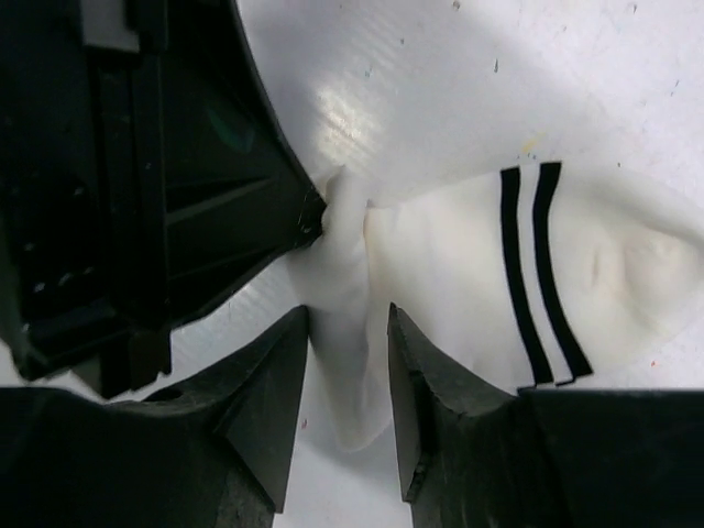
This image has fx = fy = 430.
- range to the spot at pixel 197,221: 3.7 inches
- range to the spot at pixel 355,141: 6.0 inches
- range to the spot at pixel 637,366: 6.4 inches
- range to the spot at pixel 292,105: 5.9 inches
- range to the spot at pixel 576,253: 6.2 inches
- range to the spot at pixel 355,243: 6.0 inches
